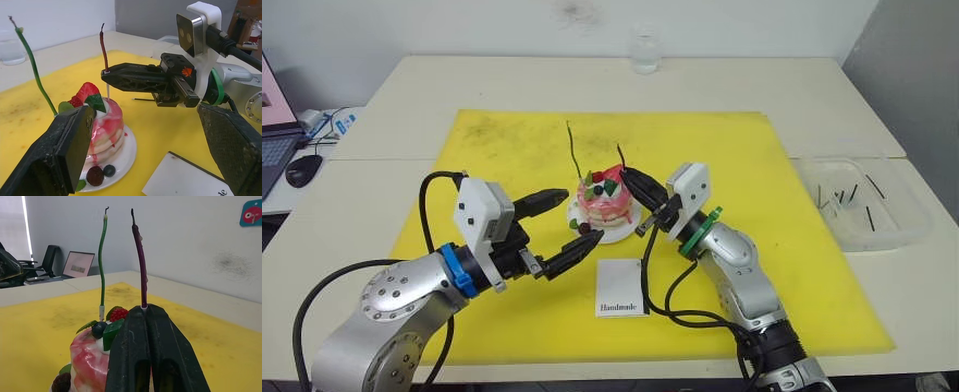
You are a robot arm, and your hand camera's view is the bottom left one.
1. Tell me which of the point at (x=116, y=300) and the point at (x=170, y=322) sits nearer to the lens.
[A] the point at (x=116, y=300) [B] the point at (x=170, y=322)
B
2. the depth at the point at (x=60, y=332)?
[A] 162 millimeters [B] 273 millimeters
B
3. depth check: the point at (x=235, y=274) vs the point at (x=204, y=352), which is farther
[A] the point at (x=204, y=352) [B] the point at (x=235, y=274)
B
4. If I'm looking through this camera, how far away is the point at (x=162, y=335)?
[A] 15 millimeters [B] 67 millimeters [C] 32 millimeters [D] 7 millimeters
B
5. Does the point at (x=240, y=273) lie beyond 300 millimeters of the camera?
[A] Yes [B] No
A
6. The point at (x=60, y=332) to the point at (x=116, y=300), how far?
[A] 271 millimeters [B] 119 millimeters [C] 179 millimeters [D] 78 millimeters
C
